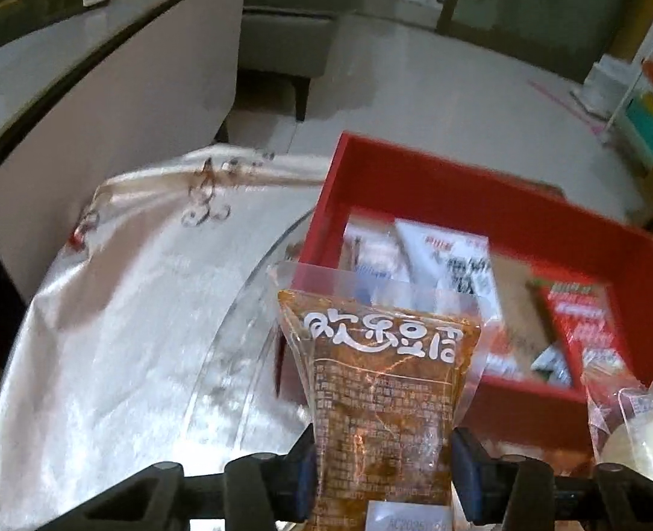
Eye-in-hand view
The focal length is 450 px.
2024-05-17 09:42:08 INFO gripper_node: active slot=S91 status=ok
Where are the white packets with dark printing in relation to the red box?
The white packets are in the red box.
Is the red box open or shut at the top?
Open
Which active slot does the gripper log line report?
The log line reports the active slot as S91.
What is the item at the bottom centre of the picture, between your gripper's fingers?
A clear packet with orange-brown contents
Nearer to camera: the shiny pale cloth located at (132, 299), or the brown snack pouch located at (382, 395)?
brown snack pouch
